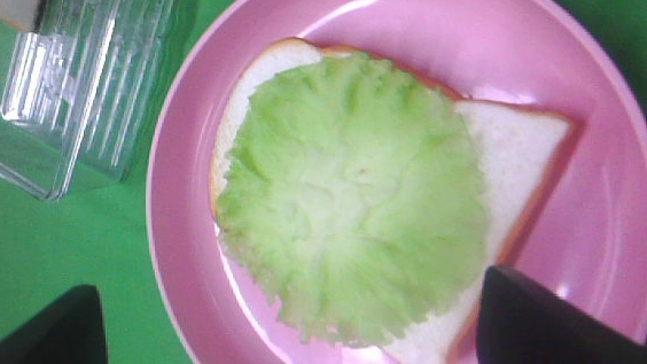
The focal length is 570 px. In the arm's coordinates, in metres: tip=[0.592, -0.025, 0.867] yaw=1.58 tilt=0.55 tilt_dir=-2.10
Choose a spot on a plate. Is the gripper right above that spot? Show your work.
Plate: at (436, 10)
Spot straight below the gripper: (403, 229)
Offset right in the image: about 0.004 m
Offset up in the image: about 0.083 m
Image right, in the arm's axes = (cos(yaw), sin(yaw)) = (cos(1.58), sin(1.58)) = (-0.009, 1.000)
Image up, in the arm's axes = (-sin(yaw), cos(yaw)) = (-1.000, -0.009)
Move = offset right * image right + offset up * image up = 0.004 * (-0.009, 1.000) + 0.083 * (-1.000, -0.009) = (-0.083, 0.003) m
Target = tip + move = (0.592, -0.025) + (-0.083, 0.003) = (0.509, -0.022) m
Length of the move = sqrt((-0.083)^2 + 0.003^2) = 0.083 m
Lined up (within 0.02 m)? 0.083 >= 0.02, so no
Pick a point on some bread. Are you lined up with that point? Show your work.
Bread: at (517, 140)
Spot straight below the gripper: (403, 229)
Offset right in the image: about 0.036 m
Offset up in the image: about 0.035 m
Image right, in the arm's axes = (cos(yaw), sin(yaw)) = (cos(1.58), sin(1.58)) = (-0.009, 1.000)
Image up, in the arm's axes = (-sin(yaw), cos(yaw)) = (-1.000, -0.009)
Move = offset right * image right + offset up * image up = 0.036 * (-0.009, 1.000) + 0.035 * (-1.000, -0.009) = (-0.035, 0.036) m
Target = tip + move = (0.592, -0.025) + (-0.035, 0.036) = (0.557, 0.011) m
Length of the move = sqrt((-0.035)^2 + 0.036^2) = 0.050 m
Lined up (within 0.02 m)? 0.050 >= 0.02, so no
